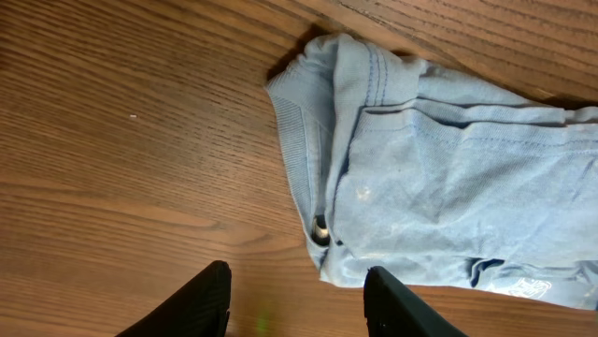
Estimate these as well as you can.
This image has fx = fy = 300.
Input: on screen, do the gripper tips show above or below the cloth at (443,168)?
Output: below
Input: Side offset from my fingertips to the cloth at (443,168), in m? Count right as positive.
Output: 0.084
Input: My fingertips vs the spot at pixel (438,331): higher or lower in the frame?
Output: higher
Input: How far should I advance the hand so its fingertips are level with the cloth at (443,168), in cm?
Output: 8.8
